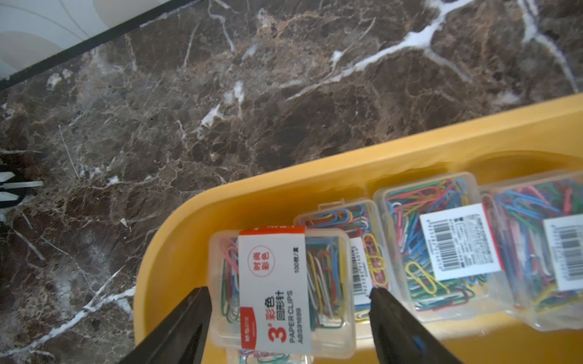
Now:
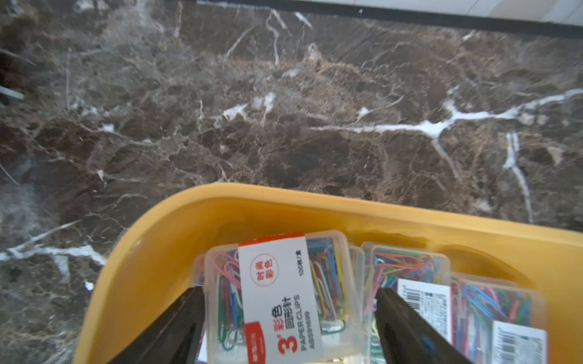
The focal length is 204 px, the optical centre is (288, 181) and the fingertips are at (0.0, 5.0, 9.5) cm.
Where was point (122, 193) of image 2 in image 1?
[146, 231]
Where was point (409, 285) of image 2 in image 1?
[434, 218]
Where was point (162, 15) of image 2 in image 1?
[117, 55]
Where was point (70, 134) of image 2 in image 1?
[89, 198]
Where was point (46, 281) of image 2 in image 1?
[119, 322]
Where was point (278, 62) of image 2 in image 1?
[234, 47]
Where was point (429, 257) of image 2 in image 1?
[450, 181]
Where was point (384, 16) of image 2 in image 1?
out of view
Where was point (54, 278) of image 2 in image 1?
[124, 318]
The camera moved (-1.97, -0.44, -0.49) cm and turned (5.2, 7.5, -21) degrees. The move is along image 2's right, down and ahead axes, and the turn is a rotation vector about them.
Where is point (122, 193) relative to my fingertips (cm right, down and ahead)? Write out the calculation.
Same point in image 1: (146, 231)
Lens distortion: small
Without the rotation = (146, 231) rotated by (-5.2, -7.5, 21) degrees = (86, 190)
Parallax in x = 86 − 122 = -36 px
Pixels from centre = 86 − 288 = -202 px
Depth = (focal length × move right − pixels from centre × move ahead) / parallax = (204 × (-1.97) − (-202) × (-0.49)) / (-36) = (-401.88 − 98.98) / (-36) = -500.86 / (-36) = 13.9 cm
Right of the camera = (x − centre x) × depth / focal length = (122 − 288) × 13.9 / 204 = -11.3 cm
Down from the camera = (y − centre y) × depth / focal length = (193 − 181) × 13.9 / 204 = 0.8 cm
Offset = (right, down, depth) − fingertips = (-11.3, 0.8, 13.9) − (0.0, 5.0, 9.5) = (-11.3, -4.2, 4.4) cm
Between the fingers? no
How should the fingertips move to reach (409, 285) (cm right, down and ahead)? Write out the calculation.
Same point in image 1: (434, 218)
Lens distortion: small
Without the rotation = (434, 218) rotated by (-5.2, -7.5, 21) degrees = (377, 277)
Parallax in x = 377 − 409 = -32 px
Pixels from centre = 377 − 288 = 89 px
Depth = (focal length × move right − pixels from centre × move ahead) / parallax = (204 × (-1.97) − 89 × (-0.49)) / (-32) = (-401.88 − (-43.61)) / (-32) = -358.27 / (-32) = 11.2 cm
Right of the camera ≈ 6.7 cm
Down from the camera ≈ 5.4 cm
Offset = (right, down, depth) − fingertips = (6.7, 5.4, 11.2) − (0.0, 5.0, 9.5) = (6.7, 0.4, 1.7) cm
Between the fingers? no
